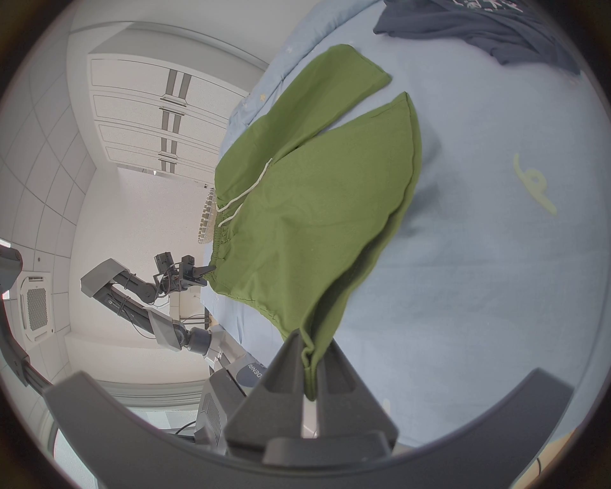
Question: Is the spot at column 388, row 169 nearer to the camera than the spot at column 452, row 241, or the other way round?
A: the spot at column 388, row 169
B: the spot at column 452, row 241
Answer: B: the spot at column 452, row 241

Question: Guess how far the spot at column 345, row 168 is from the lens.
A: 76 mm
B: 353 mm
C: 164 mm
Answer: C: 164 mm

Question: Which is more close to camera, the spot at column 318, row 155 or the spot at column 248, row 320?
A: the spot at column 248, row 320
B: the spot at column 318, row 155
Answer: B: the spot at column 318, row 155

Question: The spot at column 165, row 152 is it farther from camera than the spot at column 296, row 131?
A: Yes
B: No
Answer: A: Yes

